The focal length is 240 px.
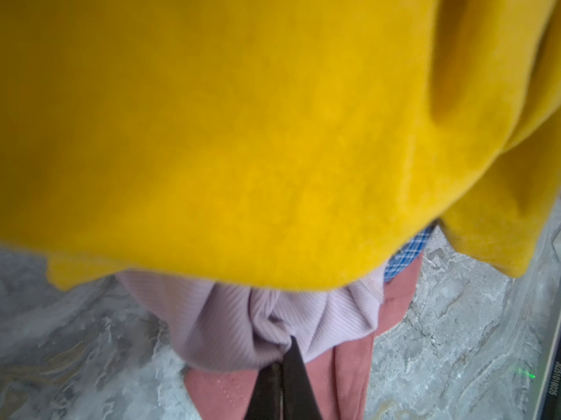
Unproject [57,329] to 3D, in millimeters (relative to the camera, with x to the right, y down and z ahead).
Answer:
(-102, 51, 107)

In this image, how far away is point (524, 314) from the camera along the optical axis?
283 millimetres

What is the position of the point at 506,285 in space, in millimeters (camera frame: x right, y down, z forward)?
(268, 84, 275)

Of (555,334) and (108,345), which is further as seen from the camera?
(555,334)

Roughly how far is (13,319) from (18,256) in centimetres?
2.5

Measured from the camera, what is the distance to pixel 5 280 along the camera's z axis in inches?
4.06

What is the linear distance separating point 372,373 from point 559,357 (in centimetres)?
31.9

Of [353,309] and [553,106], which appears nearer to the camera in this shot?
[553,106]

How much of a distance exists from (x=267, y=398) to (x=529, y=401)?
0.375 m

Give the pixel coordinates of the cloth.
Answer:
[229,327]

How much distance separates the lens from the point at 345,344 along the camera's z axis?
154mm

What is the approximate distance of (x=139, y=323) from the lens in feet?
0.394

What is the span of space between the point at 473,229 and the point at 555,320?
1.243ft

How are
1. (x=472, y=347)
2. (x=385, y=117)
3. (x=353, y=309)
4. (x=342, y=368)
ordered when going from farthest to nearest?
1. (x=472, y=347)
2. (x=342, y=368)
3. (x=353, y=309)
4. (x=385, y=117)

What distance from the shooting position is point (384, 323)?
179 mm

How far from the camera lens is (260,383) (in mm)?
69

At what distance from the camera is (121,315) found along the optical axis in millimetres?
118

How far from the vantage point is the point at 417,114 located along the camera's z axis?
0.141 feet
